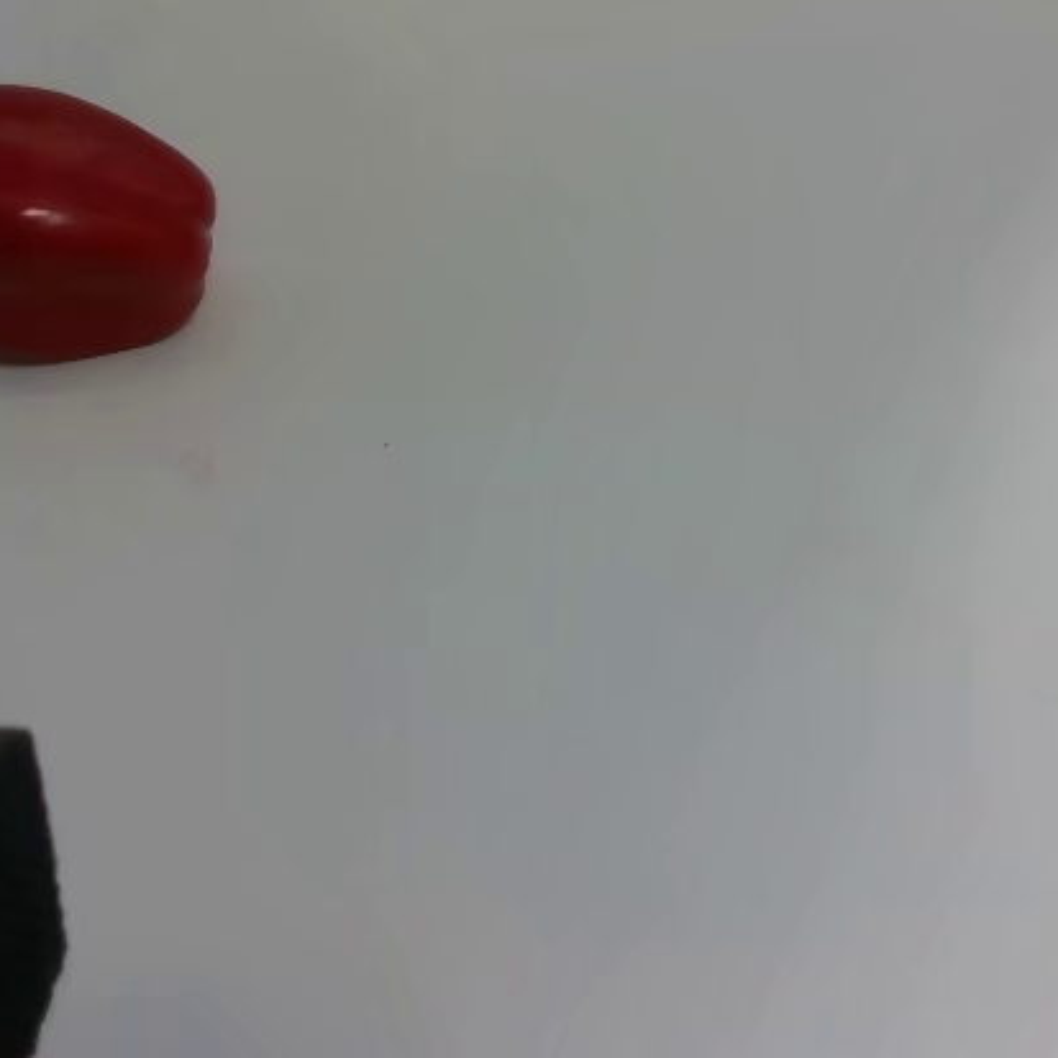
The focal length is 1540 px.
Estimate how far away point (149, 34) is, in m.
0.610
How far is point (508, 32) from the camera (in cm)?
62.8
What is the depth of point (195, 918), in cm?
38.6
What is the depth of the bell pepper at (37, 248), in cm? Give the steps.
Real span ≈ 8.2 cm
Edges: (19, 359), (62, 97)
Span in pixels = sqrt((62 - 19)^2 + (359 - 97)^2) = 266 px
Depth = focal length * real span / span in pixels = 1540 * 8.2 / 266 = 47.5 cm
